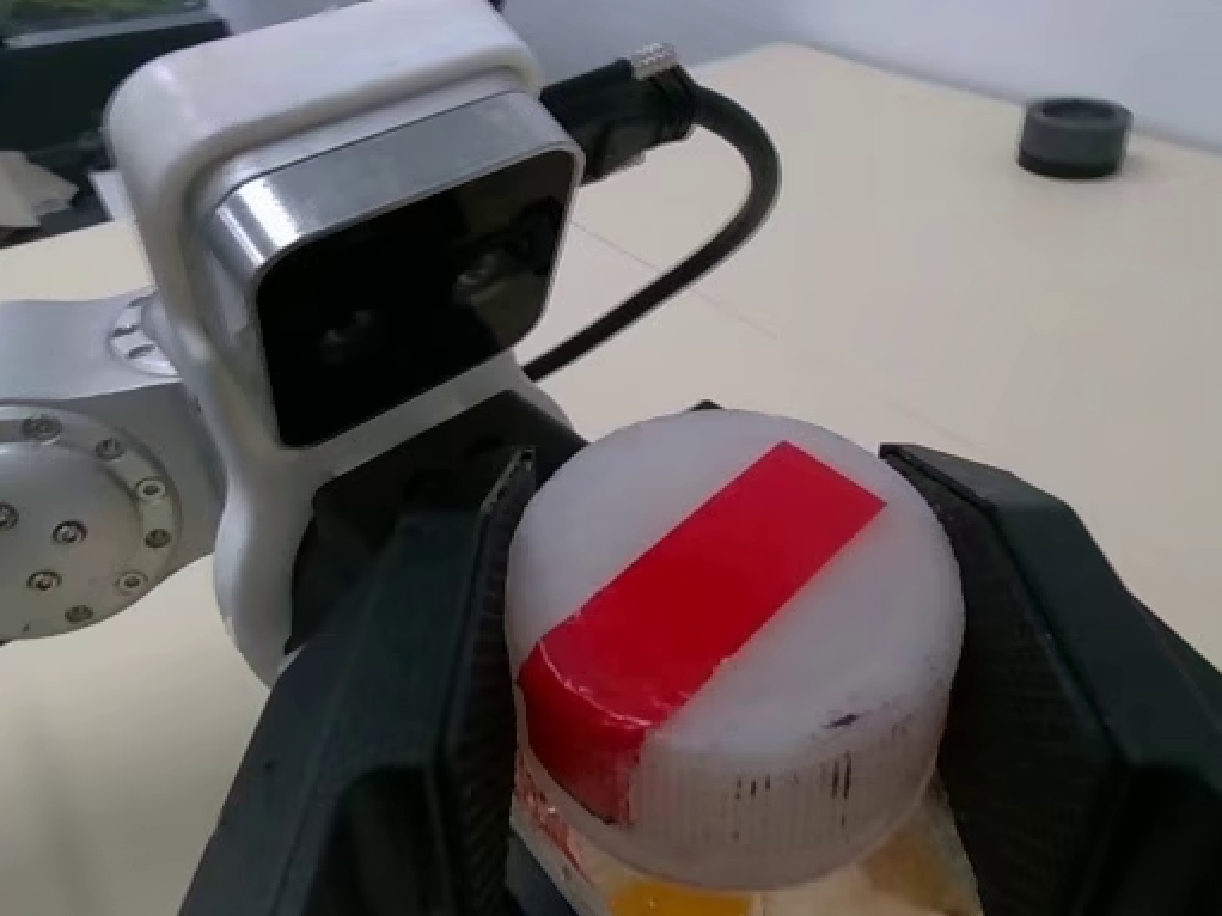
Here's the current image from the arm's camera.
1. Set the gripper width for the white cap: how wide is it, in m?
0.035m
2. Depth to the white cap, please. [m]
0.074m
